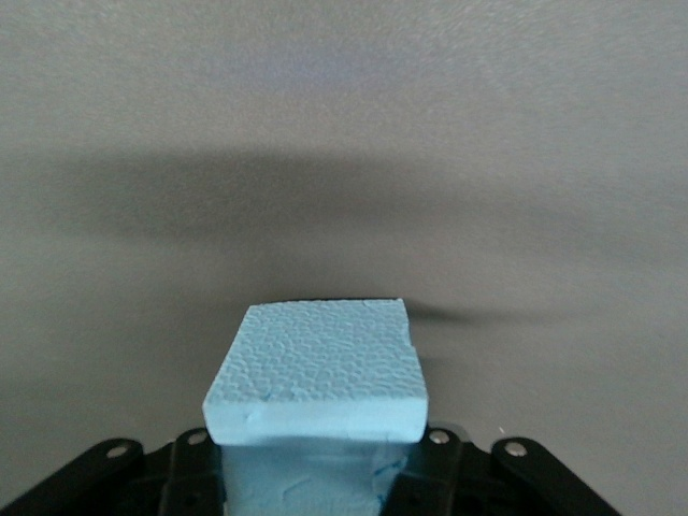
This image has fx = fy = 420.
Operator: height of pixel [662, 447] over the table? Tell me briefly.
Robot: Its height is 0.0 cm.
